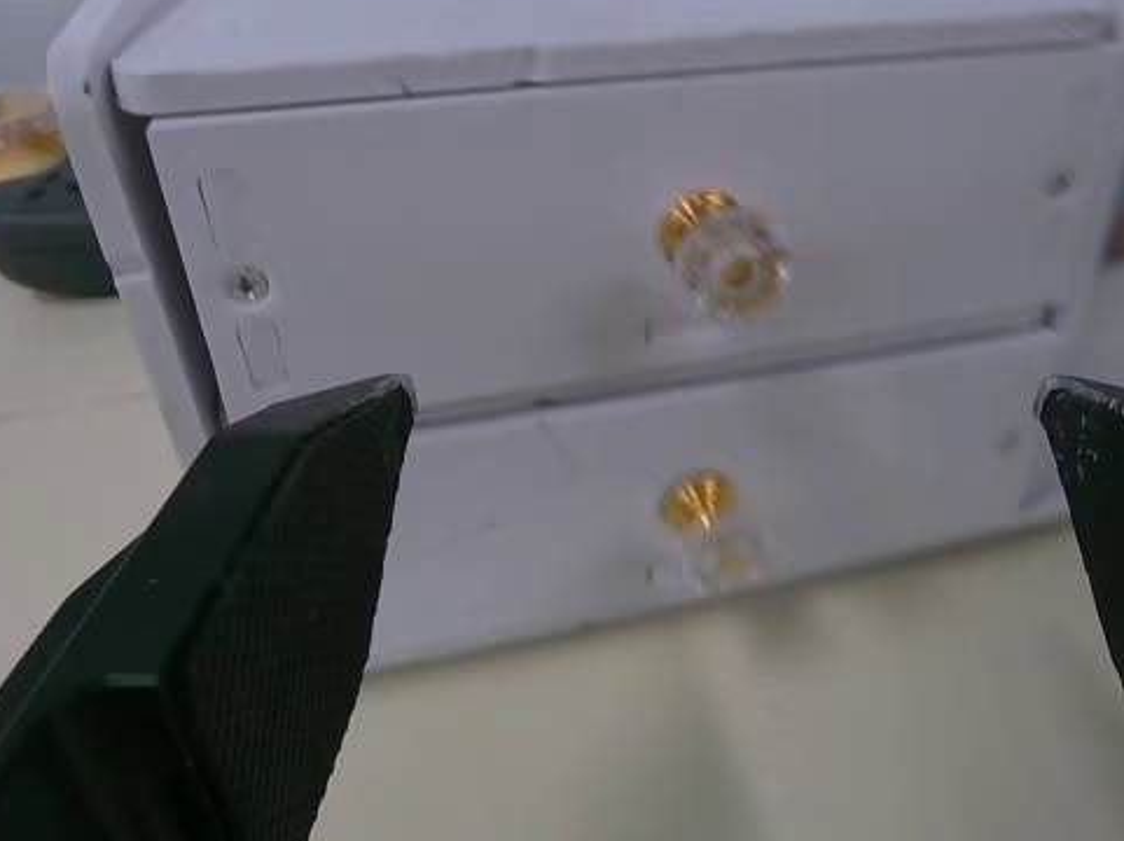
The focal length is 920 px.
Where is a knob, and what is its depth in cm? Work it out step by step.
Pixel: (730, 255)
Edges: (691, 193), (764, 309)
Size in the image = √((764 - 691)² + (309 - 193)²) = 137 px
True size ≈ 2.2 cm
Depth = focal length × true size / size in the image = 920 × 2.2 / 137 = 14.8 cm
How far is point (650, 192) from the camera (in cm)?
14.6
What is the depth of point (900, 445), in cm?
18.4
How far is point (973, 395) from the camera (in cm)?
18.2
